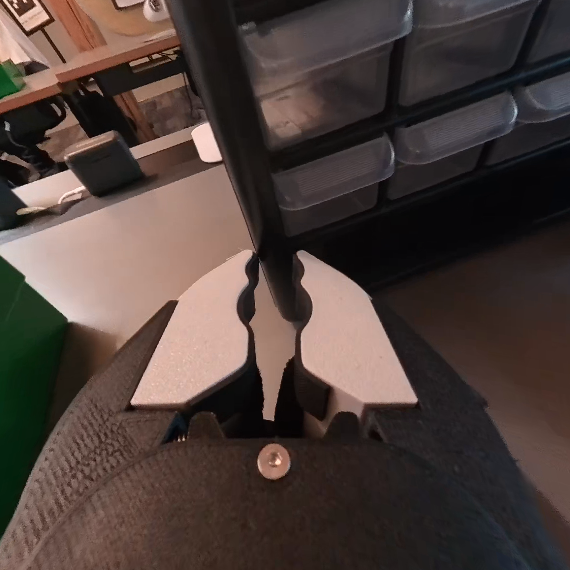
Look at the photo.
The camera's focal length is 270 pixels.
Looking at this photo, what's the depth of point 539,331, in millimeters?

159 millimeters

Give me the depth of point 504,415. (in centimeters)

14 centimeters

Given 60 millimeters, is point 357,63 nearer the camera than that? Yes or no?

no

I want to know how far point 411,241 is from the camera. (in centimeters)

17 centimeters

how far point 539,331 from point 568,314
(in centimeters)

2 centimeters

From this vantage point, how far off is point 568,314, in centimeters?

16 centimeters

